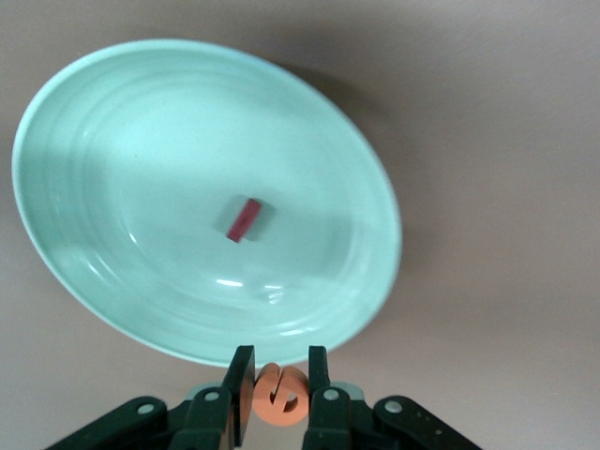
### How far apart are the spot at (247, 67) and the green plate located at (113, 130) in real space, point to point?
0.078 m.

### From this vantage point, how far off is the green plate located at (113, 130)?
0.178 m.

### At what distance from the camera does the spot at (25, 116) appear?
0.160 m.

### Find the distance between the spot at (373, 218) and the spot at (487, 431).
0.245 m.

### Depth of the spot at (373, 218) from the viewer?
0.179 m.

